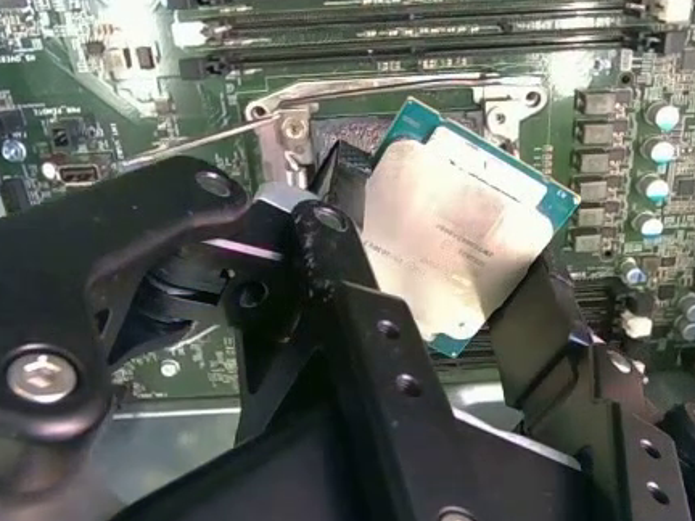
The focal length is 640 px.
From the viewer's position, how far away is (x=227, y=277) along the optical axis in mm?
111

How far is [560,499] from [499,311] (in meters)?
0.073

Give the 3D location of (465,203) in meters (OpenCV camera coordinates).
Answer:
(0.026, -0.013, 0.140)

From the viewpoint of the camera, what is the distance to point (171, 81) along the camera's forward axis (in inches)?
8.69

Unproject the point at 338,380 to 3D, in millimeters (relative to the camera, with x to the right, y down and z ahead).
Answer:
(-1, 16, 83)

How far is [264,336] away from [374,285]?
0.023 m

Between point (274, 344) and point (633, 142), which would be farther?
point (633, 142)

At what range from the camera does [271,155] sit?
21.7 cm

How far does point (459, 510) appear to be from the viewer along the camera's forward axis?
0.066 m

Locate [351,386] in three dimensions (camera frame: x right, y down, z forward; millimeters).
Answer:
(1, 16, 80)

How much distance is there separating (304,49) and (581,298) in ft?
0.462

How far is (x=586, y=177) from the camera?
22.6cm

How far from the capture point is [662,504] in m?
0.085

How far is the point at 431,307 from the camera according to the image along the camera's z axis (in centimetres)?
15.5

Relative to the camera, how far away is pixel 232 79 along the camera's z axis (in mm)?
219

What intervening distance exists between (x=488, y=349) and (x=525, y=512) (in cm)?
18.4

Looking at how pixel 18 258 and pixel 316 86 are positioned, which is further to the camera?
pixel 316 86

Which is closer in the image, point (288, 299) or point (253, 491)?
point (253, 491)

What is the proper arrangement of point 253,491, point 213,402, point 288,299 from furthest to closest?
point 213,402 > point 288,299 > point 253,491

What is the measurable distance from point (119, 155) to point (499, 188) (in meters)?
0.150

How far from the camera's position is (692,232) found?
0.236 m

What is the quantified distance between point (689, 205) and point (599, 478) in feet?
0.584

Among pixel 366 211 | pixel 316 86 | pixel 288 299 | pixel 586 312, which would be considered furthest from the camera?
pixel 586 312
